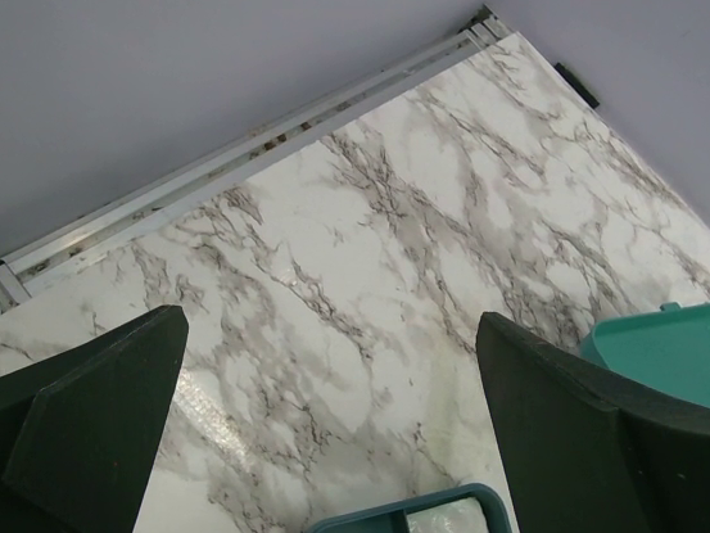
The range from the camera to the spot at pixel <85, 525> is 94 mm.
In camera coordinates, the spot at pixel <521, 307> has a depth of 479 mm.
Measured from the camera, the spot at pixel <240, 46> is 380 mm away.
The spot at pixel <394, 53> has a depth from the camera of 595 mm.
Comparing how far the spot at pixel <203, 342> and the spot at pixel <35, 126> are from the camera, the nearer is the spot at pixel <35, 126>.
From the viewpoint of this photo, the spot at pixel <281, 26> is 395 mm away.
